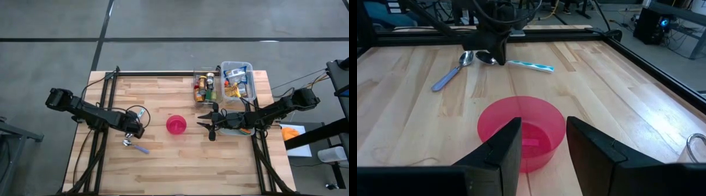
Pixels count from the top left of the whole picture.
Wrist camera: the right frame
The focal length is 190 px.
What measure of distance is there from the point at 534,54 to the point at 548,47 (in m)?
0.073

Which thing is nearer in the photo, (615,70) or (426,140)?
(426,140)

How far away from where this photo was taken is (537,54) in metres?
0.547

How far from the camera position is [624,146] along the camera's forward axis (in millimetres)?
71

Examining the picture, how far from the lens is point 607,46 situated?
62.3cm

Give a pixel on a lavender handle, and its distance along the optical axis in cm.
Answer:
(449, 75), 41.6 cm

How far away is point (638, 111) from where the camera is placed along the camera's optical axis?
1.185ft

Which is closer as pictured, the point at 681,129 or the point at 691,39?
the point at 681,129

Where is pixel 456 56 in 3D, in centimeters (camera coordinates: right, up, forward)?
(-20.0, 11.1, 50.9)

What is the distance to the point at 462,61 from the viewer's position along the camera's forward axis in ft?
1.529

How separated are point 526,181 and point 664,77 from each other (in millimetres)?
411

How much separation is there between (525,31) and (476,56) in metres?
0.243

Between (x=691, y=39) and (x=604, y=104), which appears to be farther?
(x=691, y=39)

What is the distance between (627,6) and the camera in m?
5.100

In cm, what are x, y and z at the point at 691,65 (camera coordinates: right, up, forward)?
(219.9, 44.4, 259.3)

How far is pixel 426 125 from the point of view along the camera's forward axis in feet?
1.003

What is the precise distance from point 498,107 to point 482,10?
19.7 centimetres

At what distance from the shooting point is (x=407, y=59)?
1.578 ft
